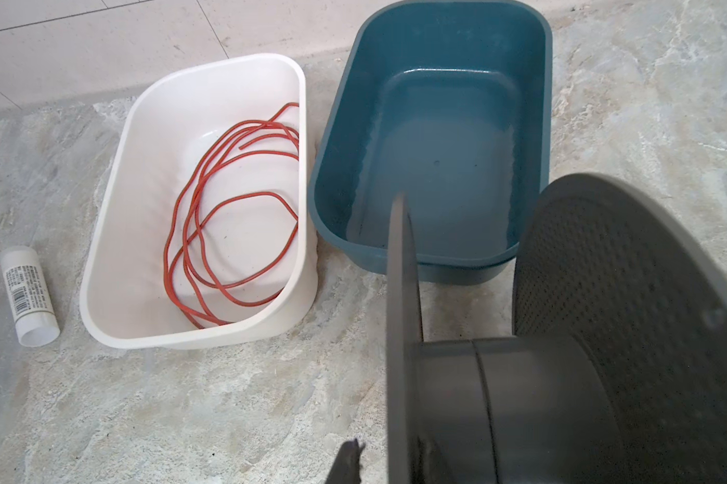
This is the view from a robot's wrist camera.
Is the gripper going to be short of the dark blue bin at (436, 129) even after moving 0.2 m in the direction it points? Yes
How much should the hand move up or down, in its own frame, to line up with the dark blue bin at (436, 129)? 0.041 m up
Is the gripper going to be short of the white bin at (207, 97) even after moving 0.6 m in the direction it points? No
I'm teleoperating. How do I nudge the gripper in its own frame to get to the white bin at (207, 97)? 0.174 m left, then 0.067 m up, then 0.317 m forward
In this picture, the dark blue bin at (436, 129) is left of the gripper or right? Right
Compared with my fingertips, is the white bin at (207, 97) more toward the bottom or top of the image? Top
